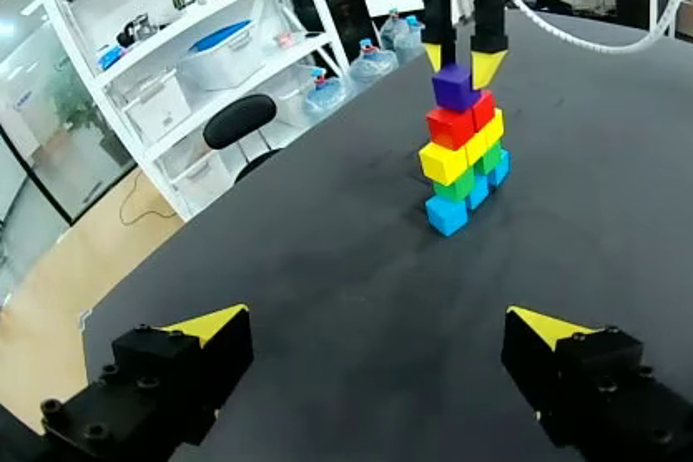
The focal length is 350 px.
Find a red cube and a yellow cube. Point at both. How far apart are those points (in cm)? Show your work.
Red cube: pixel (449, 127), depth ≈ 29.2 cm
Yellow cube: pixel (442, 163), depth ≈ 30.4 cm
Difference across the image ≈ 3.1 cm
Depth difference = 30.4 - 29.2 = 1.2 cm
Total distance = √(difference across the image² + depth difference²) = √(3.1² + 1.2²) = 3.3 cm
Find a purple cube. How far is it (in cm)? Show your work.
Pixel: (452, 85)
Edges: (443, 68), (464, 110)
Span in the image = √((464 - 443)² + (110 - 68)²) = 47 px
Actual span ≈ 4.0 cm
Depth = focal length · actual span / span in the image = 350 · 4.0 / 47 = 29.8 cm
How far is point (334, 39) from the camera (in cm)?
171.3
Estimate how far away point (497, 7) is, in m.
0.23
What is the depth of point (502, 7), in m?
0.23
